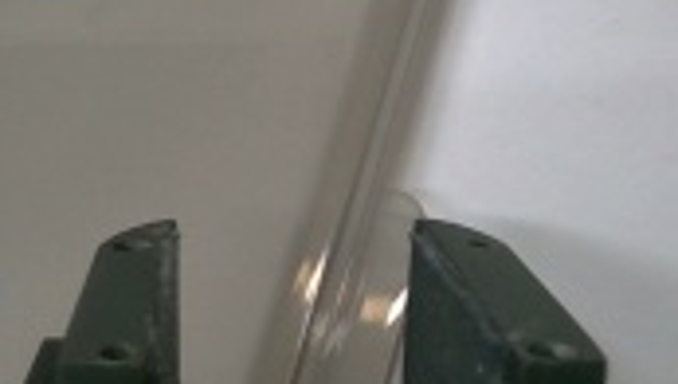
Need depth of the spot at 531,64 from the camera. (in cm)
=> 12.8
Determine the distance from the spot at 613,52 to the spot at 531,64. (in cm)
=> 1.1
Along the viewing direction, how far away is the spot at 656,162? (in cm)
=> 11.1
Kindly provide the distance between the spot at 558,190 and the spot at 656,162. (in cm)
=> 1.2
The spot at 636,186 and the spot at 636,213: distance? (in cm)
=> 0.4
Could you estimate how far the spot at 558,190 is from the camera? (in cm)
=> 11.6
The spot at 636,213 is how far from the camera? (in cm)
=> 10.9
